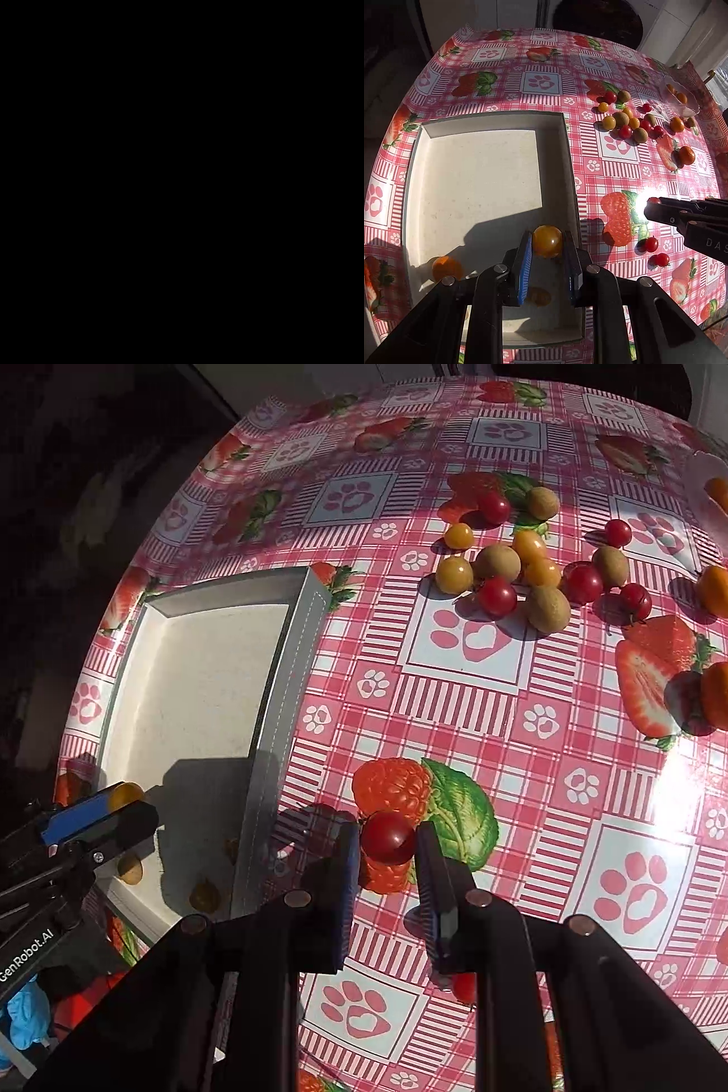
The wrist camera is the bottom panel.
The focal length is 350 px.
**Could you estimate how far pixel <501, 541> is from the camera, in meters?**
I'd say 0.198 m.

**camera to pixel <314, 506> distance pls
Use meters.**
Depth: 0.272 m.

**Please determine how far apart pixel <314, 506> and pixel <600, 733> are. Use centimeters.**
I get 29.7 cm.

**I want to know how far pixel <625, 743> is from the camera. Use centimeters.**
14.5 cm or so.

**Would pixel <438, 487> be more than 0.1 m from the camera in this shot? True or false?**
true

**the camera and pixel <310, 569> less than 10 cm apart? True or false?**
false

